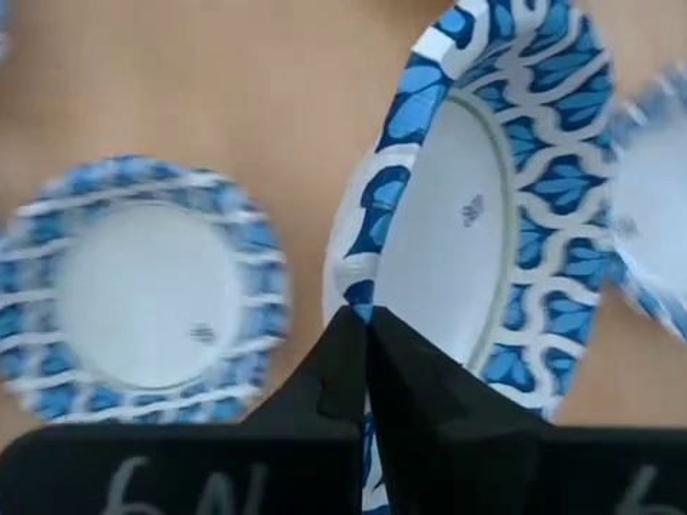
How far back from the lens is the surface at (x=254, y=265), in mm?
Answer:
303 millimeters
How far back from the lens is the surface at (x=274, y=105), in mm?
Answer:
329 millimeters
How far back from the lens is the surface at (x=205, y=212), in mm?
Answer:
313 millimeters
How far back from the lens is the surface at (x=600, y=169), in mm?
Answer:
170 millimeters
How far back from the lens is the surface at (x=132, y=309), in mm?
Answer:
311 millimeters
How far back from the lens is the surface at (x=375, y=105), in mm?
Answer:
335 millimeters
